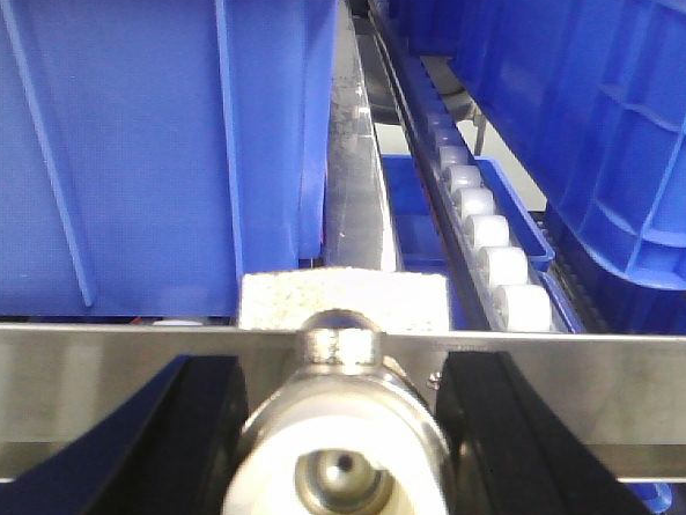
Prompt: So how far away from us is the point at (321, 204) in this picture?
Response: The point at (321, 204) sits about 254 mm away.

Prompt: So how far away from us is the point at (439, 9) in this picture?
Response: The point at (439, 9) sits about 622 mm away.

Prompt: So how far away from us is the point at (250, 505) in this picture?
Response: The point at (250, 505) sits about 85 mm away.

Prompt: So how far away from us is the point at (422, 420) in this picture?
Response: The point at (422, 420) sits about 93 mm away.

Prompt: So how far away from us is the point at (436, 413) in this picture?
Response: The point at (436, 413) sits about 103 mm away.

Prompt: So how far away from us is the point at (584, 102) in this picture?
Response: The point at (584, 102) sits about 335 mm away.

